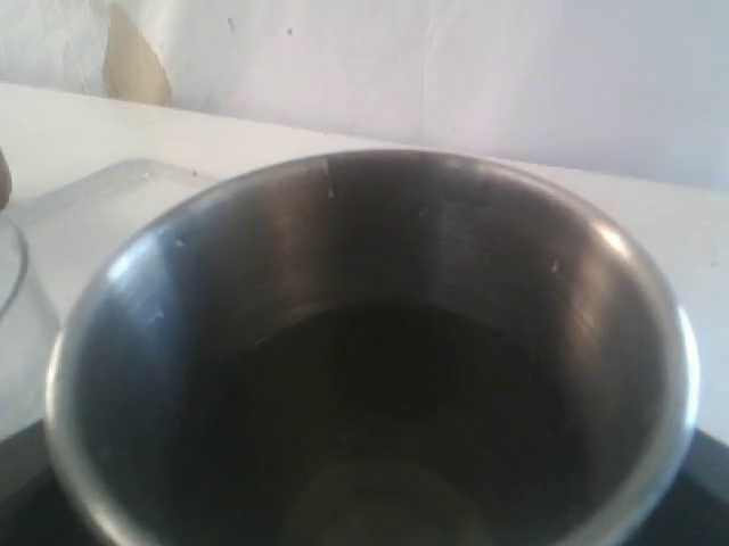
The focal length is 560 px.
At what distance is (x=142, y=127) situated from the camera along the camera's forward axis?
2.116ft

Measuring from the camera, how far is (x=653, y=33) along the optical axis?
0.458 metres

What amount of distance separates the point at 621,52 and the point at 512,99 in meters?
0.096

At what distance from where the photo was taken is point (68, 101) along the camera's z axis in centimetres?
74.3

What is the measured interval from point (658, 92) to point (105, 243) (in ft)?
1.519

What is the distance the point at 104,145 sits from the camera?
1.976 feet

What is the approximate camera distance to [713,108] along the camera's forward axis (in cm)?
46.8

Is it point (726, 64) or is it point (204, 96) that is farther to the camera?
point (204, 96)

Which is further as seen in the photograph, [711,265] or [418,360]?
[711,265]

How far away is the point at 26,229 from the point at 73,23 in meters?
0.374

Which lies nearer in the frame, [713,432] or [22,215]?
[713,432]

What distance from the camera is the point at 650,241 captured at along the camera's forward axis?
15.73 inches

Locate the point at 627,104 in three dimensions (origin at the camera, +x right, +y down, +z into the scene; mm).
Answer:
(229, -125, 491)

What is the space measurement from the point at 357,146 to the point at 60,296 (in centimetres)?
31.1

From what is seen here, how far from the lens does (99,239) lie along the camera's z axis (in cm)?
42.9

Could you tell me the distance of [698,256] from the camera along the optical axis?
382mm

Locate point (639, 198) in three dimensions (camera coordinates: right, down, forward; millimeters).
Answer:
(222, -40, 455)

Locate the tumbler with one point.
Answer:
(365, 340)
